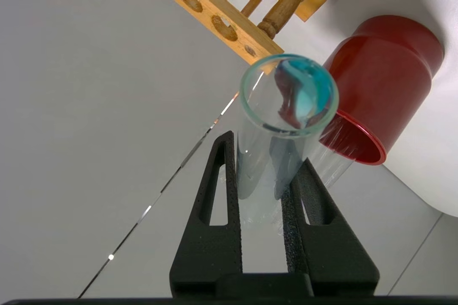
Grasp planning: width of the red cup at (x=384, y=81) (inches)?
The red cup at (x=384, y=81): about 2.9in.
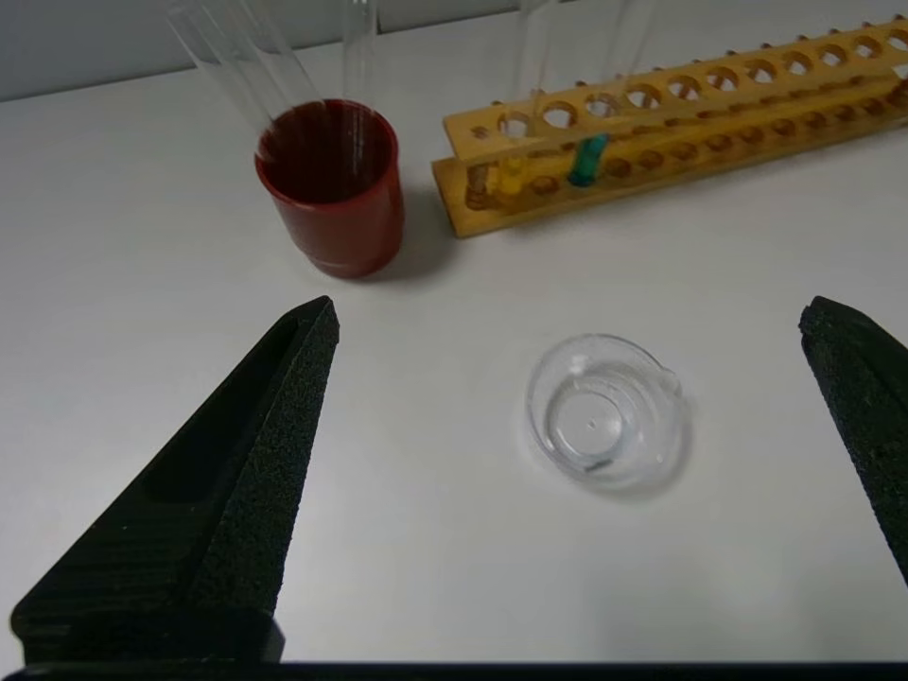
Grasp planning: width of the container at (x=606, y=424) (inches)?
The container at (x=606, y=424): about 4.2in.
